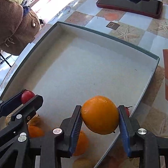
What depth does the camera see the spot at (111, 113) at (inches)? No need to be exact. Digits only. 4
Work out how far the large orange at (100, 115) is from the camera's viewpoint. (Unit: inches) No need to be exact. Digits only. 4
Estimate depth: the spot at (142, 91). (Unit: inches) No need to be exact. Digits only. 6
